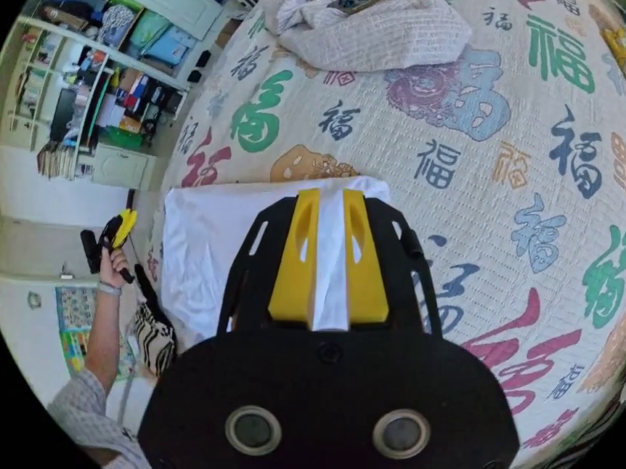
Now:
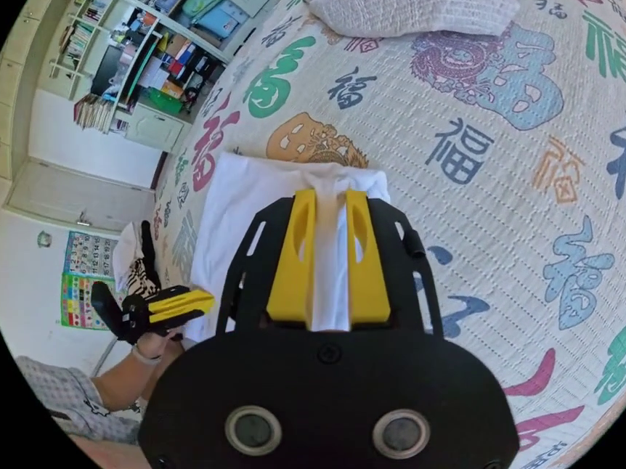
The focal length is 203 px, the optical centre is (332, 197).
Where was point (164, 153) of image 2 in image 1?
[131, 190]
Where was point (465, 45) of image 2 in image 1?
[427, 72]
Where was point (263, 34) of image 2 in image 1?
[229, 65]
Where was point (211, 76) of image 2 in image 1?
[168, 105]
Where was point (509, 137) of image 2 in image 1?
[471, 148]
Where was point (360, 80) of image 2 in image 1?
[346, 112]
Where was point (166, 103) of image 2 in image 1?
[127, 139]
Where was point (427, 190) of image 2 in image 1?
[419, 197]
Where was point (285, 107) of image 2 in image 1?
[279, 140]
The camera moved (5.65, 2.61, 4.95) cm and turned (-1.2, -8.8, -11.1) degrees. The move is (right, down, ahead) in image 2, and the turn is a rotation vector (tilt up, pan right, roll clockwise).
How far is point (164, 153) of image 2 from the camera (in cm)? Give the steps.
Match in image 1: (131, 190)
Lens distortion: too large to triangulate
Estimated depth ≈ 224.1 cm
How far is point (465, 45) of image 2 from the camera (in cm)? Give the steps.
Match in image 1: (427, 72)
Lens distortion: too large to triangulate
Estimated depth ≈ 17.3 cm
